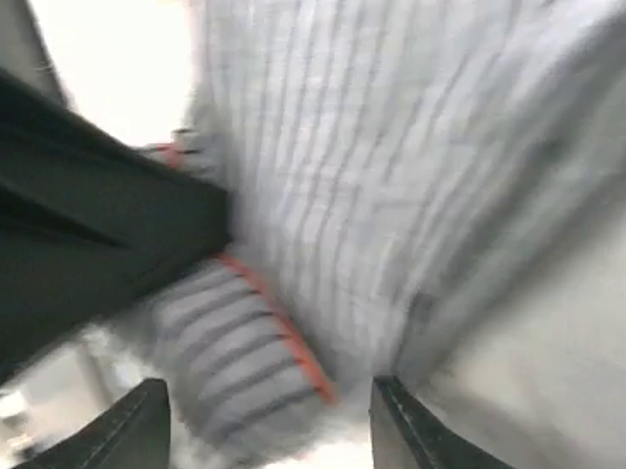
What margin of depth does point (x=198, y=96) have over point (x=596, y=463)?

~60 mm.

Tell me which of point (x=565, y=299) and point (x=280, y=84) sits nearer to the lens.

Point (x=565, y=299).

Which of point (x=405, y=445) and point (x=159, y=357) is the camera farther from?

Point (x=159, y=357).

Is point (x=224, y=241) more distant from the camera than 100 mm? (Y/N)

Y.

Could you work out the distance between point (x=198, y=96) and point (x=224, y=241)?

~38 mm.

